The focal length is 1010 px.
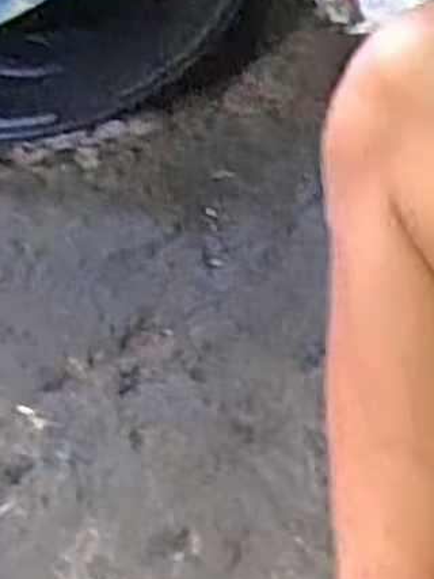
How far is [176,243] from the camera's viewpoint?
0.86 m

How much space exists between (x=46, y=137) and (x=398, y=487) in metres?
0.49

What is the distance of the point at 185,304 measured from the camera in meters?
0.82

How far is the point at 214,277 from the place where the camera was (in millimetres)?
845

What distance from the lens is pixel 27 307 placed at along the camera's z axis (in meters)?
0.82

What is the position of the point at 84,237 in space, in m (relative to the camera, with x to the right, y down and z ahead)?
(-0.112, -0.044, 0.854)

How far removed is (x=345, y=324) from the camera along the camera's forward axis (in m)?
0.54

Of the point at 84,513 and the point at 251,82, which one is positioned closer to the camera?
the point at 84,513

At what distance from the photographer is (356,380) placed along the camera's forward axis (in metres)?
0.53

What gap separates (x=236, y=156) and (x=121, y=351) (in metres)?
0.22

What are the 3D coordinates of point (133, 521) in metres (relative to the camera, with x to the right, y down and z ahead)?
(-0.059, 0.164, 0.717)

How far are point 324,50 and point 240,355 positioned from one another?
31.2cm

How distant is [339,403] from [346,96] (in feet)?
0.54

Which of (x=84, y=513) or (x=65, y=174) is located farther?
(x=65, y=174)

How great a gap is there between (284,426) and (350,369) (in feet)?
0.75

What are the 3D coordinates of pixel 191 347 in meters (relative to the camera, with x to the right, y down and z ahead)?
(-0.020, 0.046, 0.801)

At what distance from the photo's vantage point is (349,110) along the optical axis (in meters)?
0.51

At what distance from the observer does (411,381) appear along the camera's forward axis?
506 millimetres

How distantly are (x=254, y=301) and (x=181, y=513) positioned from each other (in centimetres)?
19.3

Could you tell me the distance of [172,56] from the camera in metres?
0.92
